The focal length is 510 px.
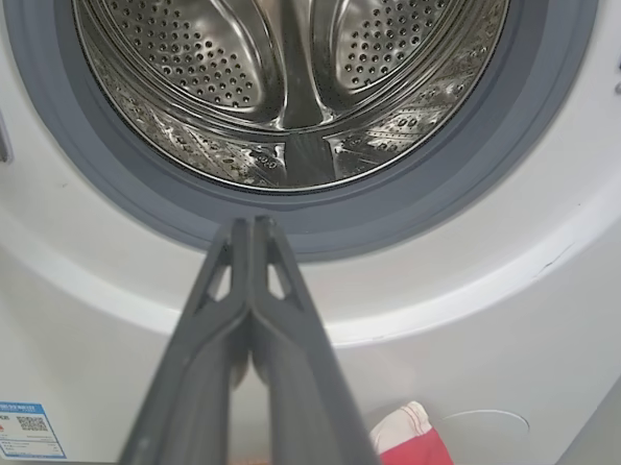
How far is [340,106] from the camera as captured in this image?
2.428 feet

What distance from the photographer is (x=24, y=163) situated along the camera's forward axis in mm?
338

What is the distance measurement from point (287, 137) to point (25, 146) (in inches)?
17.83

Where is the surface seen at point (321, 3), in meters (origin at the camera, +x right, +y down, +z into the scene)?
(0.015, -0.295, 0.646)

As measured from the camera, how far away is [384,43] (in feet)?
2.267

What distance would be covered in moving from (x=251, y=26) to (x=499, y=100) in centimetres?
40.8

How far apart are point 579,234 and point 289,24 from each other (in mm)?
444

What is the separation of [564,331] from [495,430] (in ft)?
0.497

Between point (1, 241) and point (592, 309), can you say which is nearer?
point (1, 241)

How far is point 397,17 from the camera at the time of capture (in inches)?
26.44

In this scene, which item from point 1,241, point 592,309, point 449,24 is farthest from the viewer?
point 449,24

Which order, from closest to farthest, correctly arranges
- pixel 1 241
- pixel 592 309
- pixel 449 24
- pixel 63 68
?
pixel 63 68 < pixel 1 241 < pixel 592 309 < pixel 449 24

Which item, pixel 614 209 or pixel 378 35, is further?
pixel 378 35

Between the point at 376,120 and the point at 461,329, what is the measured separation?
367 mm

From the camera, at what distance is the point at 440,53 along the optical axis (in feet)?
2.246

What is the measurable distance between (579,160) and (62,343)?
425 mm

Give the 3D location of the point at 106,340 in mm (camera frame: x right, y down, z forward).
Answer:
(-172, 92, 425)

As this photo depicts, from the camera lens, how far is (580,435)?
659 millimetres

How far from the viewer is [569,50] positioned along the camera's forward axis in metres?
0.310

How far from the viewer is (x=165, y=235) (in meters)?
0.381

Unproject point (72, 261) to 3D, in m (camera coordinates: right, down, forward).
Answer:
(-0.188, 0.023, 0.391)

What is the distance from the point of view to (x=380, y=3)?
657mm
